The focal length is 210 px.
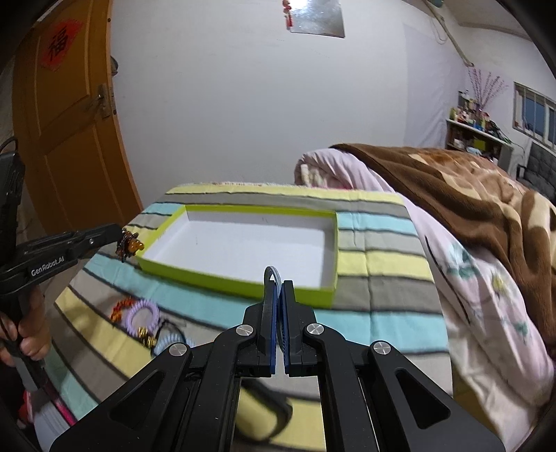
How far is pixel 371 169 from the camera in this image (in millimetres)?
588

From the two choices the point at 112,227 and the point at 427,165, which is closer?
the point at 112,227

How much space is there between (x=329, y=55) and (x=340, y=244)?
140.6 cm

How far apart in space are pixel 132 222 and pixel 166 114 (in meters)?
1.002

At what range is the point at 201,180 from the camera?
1345mm

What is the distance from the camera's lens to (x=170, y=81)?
92.5cm

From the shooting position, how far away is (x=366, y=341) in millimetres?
182

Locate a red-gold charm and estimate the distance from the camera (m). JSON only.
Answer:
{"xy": [120, 306], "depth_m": 0.225}

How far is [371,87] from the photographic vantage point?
1185mm

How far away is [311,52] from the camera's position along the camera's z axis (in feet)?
3.250

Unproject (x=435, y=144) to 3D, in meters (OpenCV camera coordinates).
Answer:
(1.600, -0.891, 1.573)

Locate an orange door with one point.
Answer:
(70, 139)

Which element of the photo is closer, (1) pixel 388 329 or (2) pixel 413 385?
(2) pixel 413 385

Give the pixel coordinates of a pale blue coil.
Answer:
(165, 342)

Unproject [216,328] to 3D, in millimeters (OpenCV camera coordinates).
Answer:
(-65, 103, 210)

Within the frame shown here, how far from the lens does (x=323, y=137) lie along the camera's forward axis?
4.451ft

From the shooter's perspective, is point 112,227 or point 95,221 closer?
point 112,227

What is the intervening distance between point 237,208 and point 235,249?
81 millimetres

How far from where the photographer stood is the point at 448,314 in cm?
28.2

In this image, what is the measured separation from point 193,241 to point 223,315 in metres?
0.159
